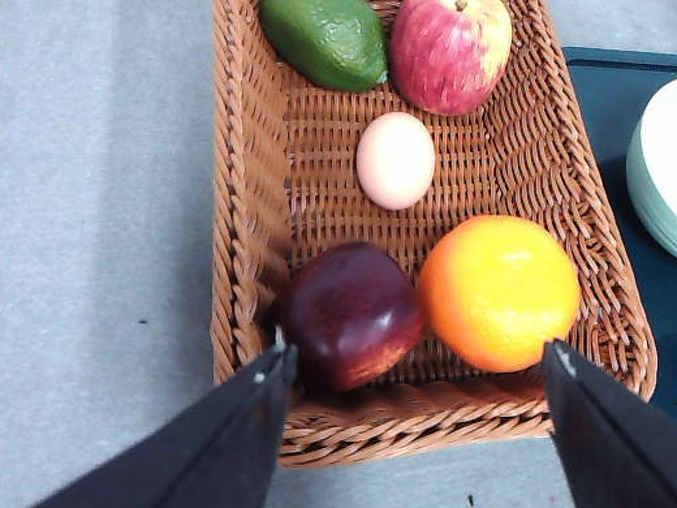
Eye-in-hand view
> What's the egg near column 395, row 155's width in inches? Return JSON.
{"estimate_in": 1.6}
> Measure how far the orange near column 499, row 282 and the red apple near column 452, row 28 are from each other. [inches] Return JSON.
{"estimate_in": 5.6}
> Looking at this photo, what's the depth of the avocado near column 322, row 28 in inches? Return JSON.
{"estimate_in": 12.7}
